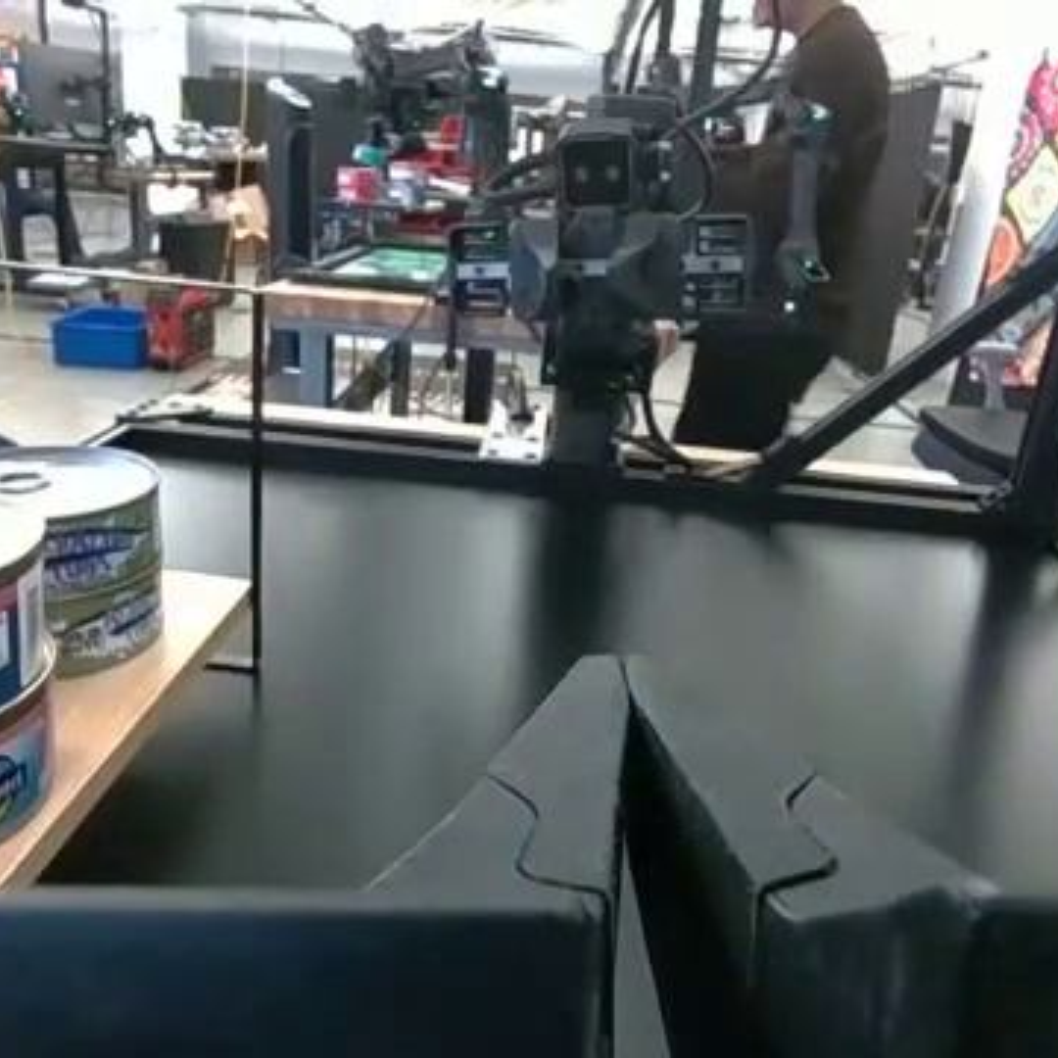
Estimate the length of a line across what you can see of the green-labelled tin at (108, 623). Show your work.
Real span: about 2.9 cm
Opposite edges: (100, 592), (120, 663)
Apparent span = sqrt((120 - 100)^2 + (663 - 592)^2) = 74 px
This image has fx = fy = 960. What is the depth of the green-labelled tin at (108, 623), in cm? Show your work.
Depth = focal length * real span / apparent span = 960 * 2.9 / 74 = 37.6 cm
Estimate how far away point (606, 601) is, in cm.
56.0
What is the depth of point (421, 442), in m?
0.804
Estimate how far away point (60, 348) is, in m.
4.453
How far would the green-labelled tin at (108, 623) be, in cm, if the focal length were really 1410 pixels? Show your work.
Depth = focal length * real span / apparent span = 1410 * 2.9 / 74 = 55.3 cm
